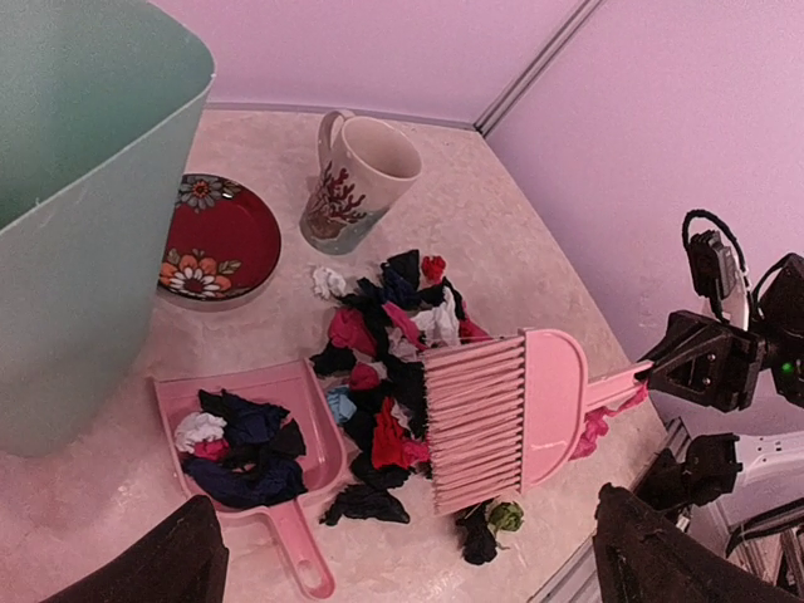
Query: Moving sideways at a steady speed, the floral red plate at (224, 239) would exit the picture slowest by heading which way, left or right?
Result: right
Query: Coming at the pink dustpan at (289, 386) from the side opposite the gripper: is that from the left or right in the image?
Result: left
